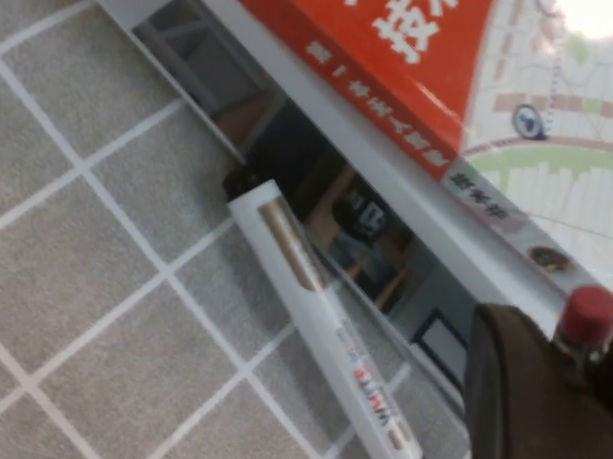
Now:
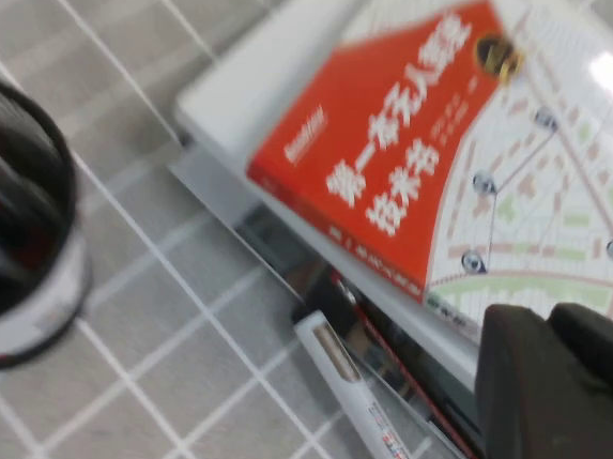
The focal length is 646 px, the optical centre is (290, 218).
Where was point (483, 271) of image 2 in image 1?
[540, 137]
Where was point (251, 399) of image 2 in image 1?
[152, 308]
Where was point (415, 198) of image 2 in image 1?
[452, 7]
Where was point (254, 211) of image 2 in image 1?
[170, 5]
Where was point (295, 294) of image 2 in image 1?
[230, 148]
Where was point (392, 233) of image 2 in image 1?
[413, 63]
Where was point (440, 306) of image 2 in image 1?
[473, 187]
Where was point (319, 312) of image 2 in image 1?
[271, 183]
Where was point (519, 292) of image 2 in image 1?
[586, 174]
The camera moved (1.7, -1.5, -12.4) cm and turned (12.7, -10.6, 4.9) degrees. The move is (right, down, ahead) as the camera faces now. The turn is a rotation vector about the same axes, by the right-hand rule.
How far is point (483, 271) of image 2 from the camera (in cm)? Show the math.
In image 1: (540, 137)
Lens distortion: small
Corrected for the turn = (540, 137) rotated by (-12.7, 10.6, -4.9) degrees = (685, 252)
Disparity in x = 685 - 483 = 202 px
Pixels from centre = 685 - 290 = 395 px
Depth = (focal length × move right - pixels from centre × move ahead) / disparity = (646 × 1.7 - 395 × (-12.4)) / 202 = (1098.2 - (-4898)) / 202 = 5996.2 / 202 = 29.7 cm
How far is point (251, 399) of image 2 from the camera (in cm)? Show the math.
In image 1: (152, 308)
Lens distortion: small
Corrected for the turn = (152, 308) rotated by (-12.7, 10.6, -4.9) degrees = (284, 465)
Disparity in y = 465 - 399 = 66 px
Pixels from centre = 465 - 218 = 247 px
Depth = (focal length × move down - pixels from centre × move ahead) / disparity = (646 × (-1.5) - 247 × (-12.4)) / 66 = (-969 - (-3062.8)) / 66 = 2093.8 / 66 = 31.7 cm
